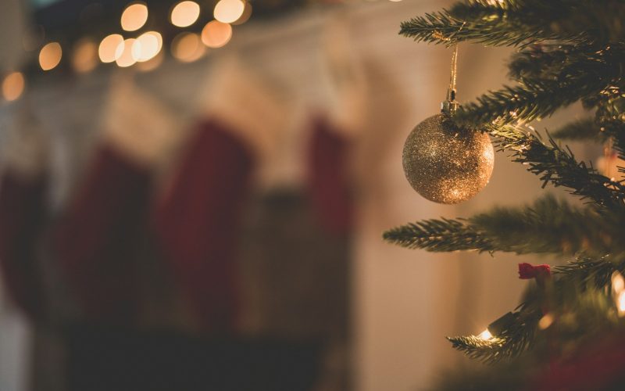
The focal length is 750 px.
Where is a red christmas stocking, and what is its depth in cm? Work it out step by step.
Pixel: (216, 190)
Edge pixels: (202, 326), (242, 63)
Apparent size = √((242 − 202)² + (326 − 63)²) = 266 px
True size ≈ 49.5 cm
Distance from the camera = focal length × true size ÷ apparent size = 750 × 49.5 ÷ 266 = 139.6 cm
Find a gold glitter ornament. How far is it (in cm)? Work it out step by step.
Pixel: (448, 154)
Edge pixels: (448, 202), (455, 46)
Apparent size = √((455 − 448)² + (202 − 46)²) = 156 px
True size ≈ 8.3 cm
Distance from the camera = focal length × true size ÷ apparent size = 750 × 8.3 ÷ 156 = 39.9 cm
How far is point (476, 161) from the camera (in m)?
0.396
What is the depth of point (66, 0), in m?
1.848
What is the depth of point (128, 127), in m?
1.587
